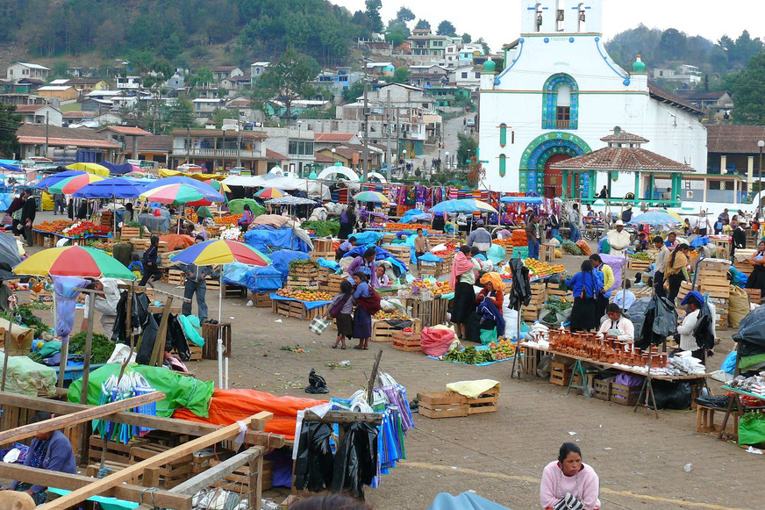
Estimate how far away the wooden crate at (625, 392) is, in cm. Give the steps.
Edges: (611, 391), (639, 395)
Physical span ~ 30.9 cm
Span in the image = sqrt((639 - 611)**2 + (395 - 391)**2) = 28 px
Focal length ~ 1000 px
Distance = focal length * physical span / span in the image = 1000 * 30.9 / 28 = 1103.6 cm
